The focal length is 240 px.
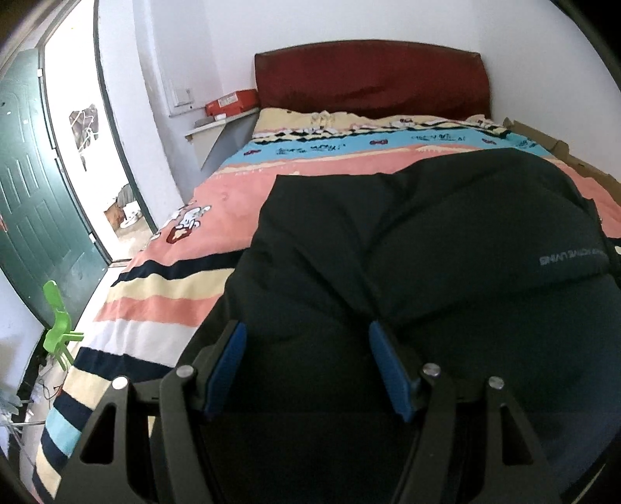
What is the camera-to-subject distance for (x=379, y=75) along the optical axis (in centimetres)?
96.2

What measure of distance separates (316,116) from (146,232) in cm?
164.6

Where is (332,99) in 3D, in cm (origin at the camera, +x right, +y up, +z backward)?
(13.1, 88.0, -107.7)

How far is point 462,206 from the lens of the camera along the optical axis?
13.5 cm

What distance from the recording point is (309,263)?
0.147 meters

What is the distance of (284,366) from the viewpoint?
0.108m

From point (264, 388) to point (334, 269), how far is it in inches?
3.08

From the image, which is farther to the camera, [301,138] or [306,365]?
[301,138]

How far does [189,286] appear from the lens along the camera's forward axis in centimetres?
26.2

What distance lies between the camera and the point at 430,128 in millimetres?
844

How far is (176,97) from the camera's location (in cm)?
78.8

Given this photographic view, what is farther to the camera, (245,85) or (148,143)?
(245,85)

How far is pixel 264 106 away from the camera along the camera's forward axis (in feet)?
3.750

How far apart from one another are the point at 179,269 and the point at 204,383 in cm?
27.2

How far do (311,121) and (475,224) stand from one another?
117.3 cm

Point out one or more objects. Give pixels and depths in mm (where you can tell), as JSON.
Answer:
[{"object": "pale grey writing", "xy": [571, 257]}, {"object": "red box", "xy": [233, 102], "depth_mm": 1005}, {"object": "black jacket", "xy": [408, 248], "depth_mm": 135}, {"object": "green plastic chair", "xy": [58, 322]}, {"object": "green door", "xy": [35, 202]}, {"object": "red headboard", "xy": [369, 74], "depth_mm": 968}]

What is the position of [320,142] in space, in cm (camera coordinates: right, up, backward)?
(4.8, 45.8, -83.6)
